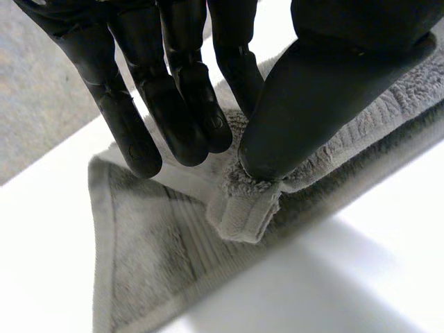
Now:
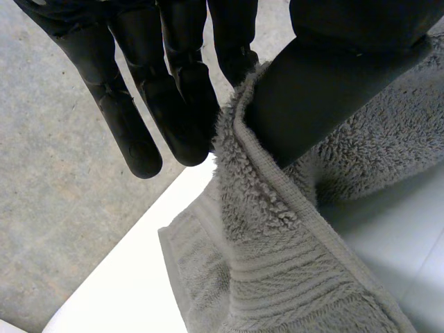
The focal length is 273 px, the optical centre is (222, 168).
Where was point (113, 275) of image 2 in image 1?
[44, 172]
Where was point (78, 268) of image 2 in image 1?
[7, 164]
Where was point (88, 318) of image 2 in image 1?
[14, 203]
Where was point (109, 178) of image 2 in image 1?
[52, 81]
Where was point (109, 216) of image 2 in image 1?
[48, 119]
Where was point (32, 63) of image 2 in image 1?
out of view
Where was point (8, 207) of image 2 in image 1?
out of view
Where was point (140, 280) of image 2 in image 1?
[71, 175]
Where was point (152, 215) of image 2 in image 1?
[92, 126]
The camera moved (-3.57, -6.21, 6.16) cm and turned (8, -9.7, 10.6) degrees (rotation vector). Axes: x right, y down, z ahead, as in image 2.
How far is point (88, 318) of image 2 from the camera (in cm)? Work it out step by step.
Match in image 1: (14, 203)
Lens distortion: small
Corrected for the turn = (14, 203) rotated by (-8, 9.7, -10.6) degrees = (86, 268)
Parallax in y = 268 − 318 = -50 px
Pixels from centre = 268 − 168 = 100 px
Depth = (focal length × move down − pixels from centre × move ahead) ÷ parallax = (273 × (-6.21) − 100 × 6.16) ÷ (-50) = (-1695.33 − 616) ÷ (-50) = -2311.33 ÷ (-50) = 46.2 cm
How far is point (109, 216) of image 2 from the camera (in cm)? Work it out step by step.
Match in image 1: (48, 119)
Lens distortion: small
Corrected for the turn = (48, 119) rotated by (-8, 9.7, -10.6) degrees = (106, 186)
Parallax in y = 186 − 216 = -30 px
Pixels from centre = 186 − 168 = 18 px
Depth = (focal length × move down − pixels from centre × move ahead) ÷ parallax = (273 × (-6.21) − 18 × 6.16) ÷ (-30) = (-1695.33 − 110.88) ÷ (-30) = -1806.21 ÷ (-30) = 60.2 cm
